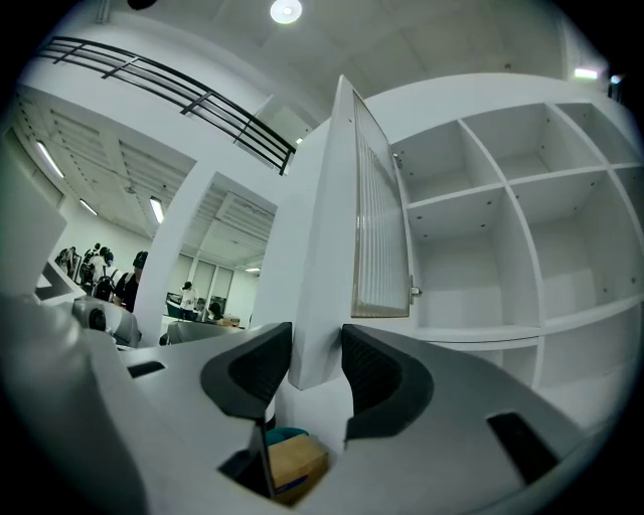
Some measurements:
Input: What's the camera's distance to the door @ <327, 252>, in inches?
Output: 4.4 in.
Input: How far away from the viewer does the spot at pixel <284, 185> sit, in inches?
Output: 71.5 in.
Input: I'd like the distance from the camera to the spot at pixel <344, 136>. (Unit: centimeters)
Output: 15.7 cm.
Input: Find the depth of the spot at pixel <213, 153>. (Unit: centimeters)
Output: 120.5 cm.
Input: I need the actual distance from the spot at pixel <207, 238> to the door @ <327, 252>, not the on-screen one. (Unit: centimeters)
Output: 425.2 cm.
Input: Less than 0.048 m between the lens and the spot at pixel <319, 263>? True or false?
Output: False.
